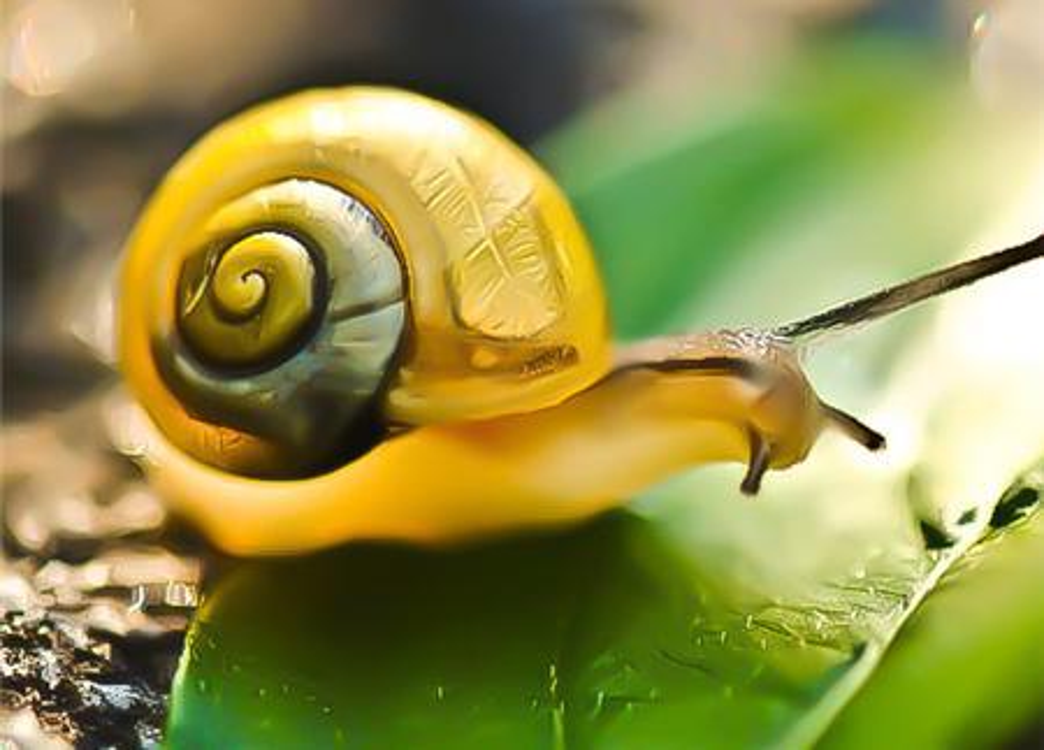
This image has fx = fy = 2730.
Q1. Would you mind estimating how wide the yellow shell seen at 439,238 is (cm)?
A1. 1.9 cm

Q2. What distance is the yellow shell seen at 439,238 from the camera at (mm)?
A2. 109 mm

